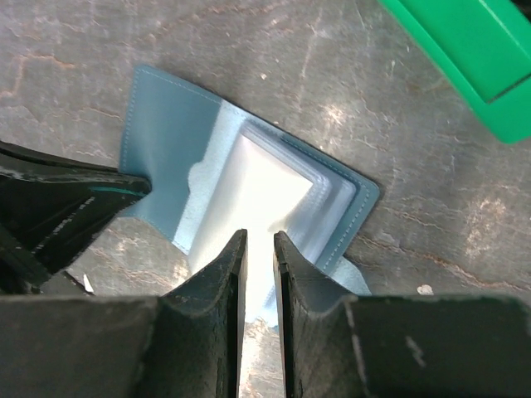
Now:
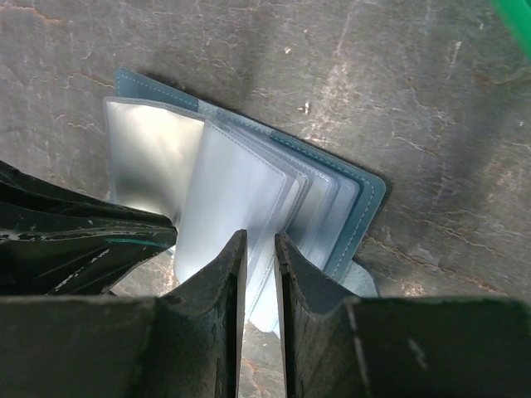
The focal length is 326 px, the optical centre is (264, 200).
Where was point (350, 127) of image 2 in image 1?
[317, 134]
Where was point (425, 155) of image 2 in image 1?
[378, 152]
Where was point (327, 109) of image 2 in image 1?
[297, 121]
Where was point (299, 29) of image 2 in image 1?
[272, 59]
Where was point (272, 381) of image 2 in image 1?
[264, 381]
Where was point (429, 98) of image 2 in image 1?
[376, 105]
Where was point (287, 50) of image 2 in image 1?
[263, 77]
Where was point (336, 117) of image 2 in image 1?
[305, 127]
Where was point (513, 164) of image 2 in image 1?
[446, 153]
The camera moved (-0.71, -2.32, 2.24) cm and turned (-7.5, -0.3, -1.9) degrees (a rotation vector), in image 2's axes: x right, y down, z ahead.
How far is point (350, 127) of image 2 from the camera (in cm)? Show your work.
Match in image 1: (317, 134)
Lens distortion: small
Without the rotation = (317, 134) rotated by (7.5, 0.3, 1.9) degrees = (324, 90)
Disparity in y = 90 - 127 = -37 px
Pixels from centre = 90 - 200 = -110 px
Depth = (focal length × move down - pixels from centre × move ahead) / disparity = (326 × (-2.32) - (-110) × 2.24) / (-37) = (-756.32 - (-246.4)) / (-37) = -509.92 / (-37) = 13.8 cm
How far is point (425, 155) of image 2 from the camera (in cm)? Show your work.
Match in image 1: (378, 152)
Lens distortion: small
Without the rotation = (378, 152) rotated by (7.5, 0.3, 1.9) degrees = (385, 111)
Disparity in y = 111 - 155 = -44 px
Pixels from centre = 111 - 200 = -89 px
Depth = (focal length × move down - pixels from centre × move ahead) / disparity = (326 × (-2.32) - (-89) × 2.24) / (-44) = (-756.32 - (-199.36)) / (-44) = -556.96 / (-44) = 12.7 cm
